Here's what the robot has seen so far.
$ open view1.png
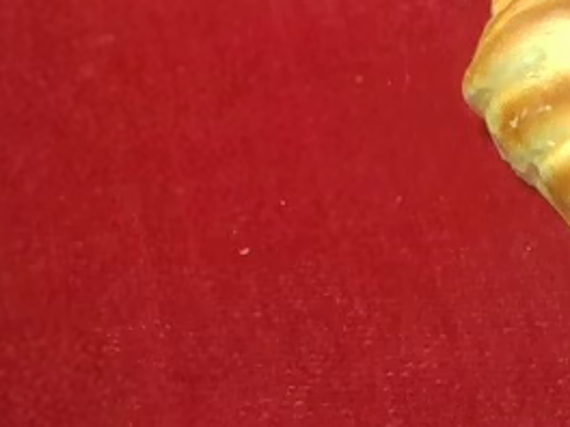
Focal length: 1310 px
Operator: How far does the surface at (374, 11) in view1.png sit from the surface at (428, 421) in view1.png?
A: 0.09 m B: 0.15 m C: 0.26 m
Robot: B
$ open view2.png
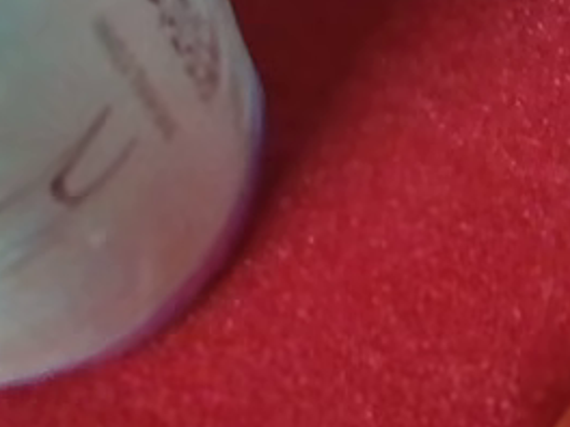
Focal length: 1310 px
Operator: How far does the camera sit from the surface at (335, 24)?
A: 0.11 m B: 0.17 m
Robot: B
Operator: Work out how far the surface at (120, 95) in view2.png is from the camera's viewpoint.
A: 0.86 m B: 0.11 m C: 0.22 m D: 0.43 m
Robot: B
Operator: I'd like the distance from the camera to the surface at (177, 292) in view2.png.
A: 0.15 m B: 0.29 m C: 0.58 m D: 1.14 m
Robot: A
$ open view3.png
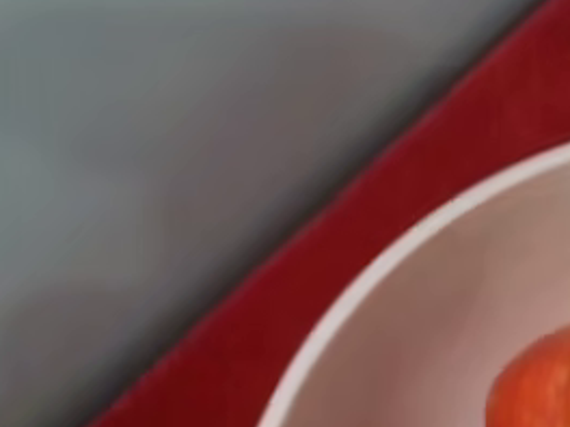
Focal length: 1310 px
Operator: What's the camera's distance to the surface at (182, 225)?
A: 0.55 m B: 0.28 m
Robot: B
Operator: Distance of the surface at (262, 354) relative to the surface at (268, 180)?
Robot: 0.04 m.
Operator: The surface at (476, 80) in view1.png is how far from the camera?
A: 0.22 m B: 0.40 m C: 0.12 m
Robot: B
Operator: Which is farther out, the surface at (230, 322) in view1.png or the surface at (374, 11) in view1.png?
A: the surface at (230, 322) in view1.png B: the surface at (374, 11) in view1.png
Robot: B
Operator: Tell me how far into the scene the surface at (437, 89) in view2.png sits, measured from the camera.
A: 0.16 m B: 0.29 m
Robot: A
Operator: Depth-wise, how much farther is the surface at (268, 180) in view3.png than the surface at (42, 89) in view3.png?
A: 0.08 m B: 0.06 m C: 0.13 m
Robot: B
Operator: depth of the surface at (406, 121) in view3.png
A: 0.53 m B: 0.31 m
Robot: B
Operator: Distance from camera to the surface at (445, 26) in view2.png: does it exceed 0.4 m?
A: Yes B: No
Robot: B
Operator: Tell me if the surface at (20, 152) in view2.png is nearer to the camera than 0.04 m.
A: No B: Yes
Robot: A
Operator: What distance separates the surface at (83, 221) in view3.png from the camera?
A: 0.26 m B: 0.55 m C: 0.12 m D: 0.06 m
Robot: A
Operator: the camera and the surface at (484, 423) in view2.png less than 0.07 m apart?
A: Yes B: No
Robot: B
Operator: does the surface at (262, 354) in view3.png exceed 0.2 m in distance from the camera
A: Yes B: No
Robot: A
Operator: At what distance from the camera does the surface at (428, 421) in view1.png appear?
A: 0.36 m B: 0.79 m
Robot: A
